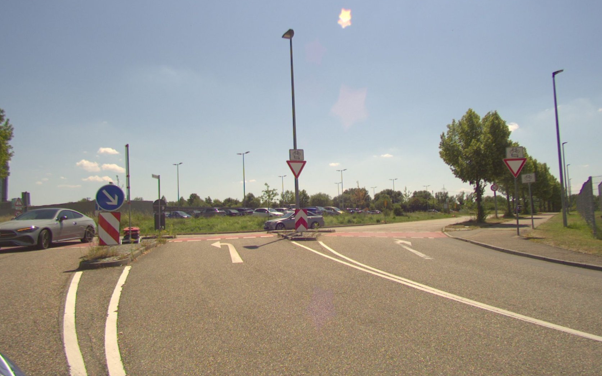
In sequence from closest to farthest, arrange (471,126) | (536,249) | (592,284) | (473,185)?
1. (592,284)
2. (536,249)
3. (473,185)
4. (471,126)

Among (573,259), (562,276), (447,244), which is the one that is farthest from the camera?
(447,244)

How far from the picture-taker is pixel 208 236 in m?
31.0

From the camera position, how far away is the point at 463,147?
943 inches

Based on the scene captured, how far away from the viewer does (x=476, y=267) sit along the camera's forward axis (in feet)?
31.2

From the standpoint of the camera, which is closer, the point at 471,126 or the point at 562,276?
the point at 562,276

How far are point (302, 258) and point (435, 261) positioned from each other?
12.7ft

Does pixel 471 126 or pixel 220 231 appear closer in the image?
pixel 471 126

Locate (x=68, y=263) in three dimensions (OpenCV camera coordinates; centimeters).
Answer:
(-650, 205, 987)

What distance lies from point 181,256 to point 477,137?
20.6m

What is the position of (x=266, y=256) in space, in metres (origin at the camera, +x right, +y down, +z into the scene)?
(-1.04, 2.01, 10.72)

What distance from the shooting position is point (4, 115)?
84.9ft

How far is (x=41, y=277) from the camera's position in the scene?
7.67 meters

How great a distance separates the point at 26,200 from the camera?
23.3 m

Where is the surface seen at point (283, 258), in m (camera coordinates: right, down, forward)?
(-0.50, 1.93, 10.09)

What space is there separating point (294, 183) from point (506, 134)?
56.7 feet

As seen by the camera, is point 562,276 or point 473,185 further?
point 473,185

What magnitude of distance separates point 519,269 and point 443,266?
6.13ft

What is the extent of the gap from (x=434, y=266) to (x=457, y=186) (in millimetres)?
15257

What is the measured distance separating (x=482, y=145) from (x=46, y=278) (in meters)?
23.6

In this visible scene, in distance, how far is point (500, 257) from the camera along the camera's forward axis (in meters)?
10.8

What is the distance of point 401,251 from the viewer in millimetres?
12975

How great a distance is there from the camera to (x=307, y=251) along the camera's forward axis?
1155cm
